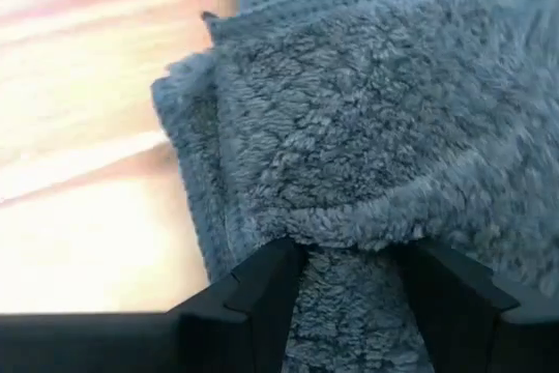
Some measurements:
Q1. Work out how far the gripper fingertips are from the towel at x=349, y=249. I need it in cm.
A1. 0.9 centimetres

